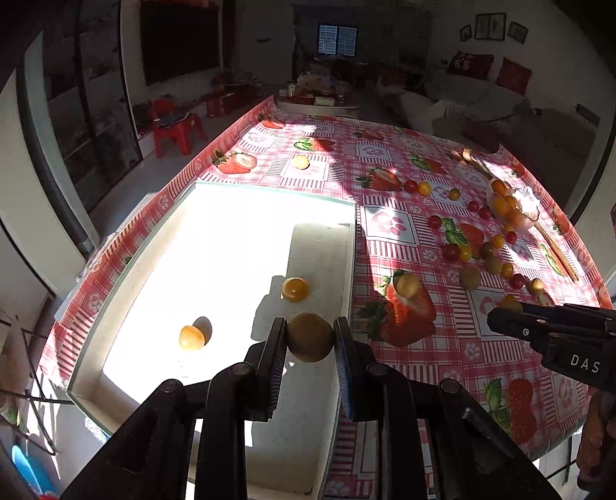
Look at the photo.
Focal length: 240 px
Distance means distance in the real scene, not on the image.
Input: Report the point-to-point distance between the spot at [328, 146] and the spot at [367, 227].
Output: 258 millimetres
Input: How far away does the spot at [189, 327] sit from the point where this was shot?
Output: 163 millimetres
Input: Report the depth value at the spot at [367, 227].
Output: 286 millimetres
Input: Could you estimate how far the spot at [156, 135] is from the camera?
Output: 1521 millimetres
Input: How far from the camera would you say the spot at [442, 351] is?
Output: 183 millimetres
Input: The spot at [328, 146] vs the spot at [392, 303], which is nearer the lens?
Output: the spot at [392, 303]
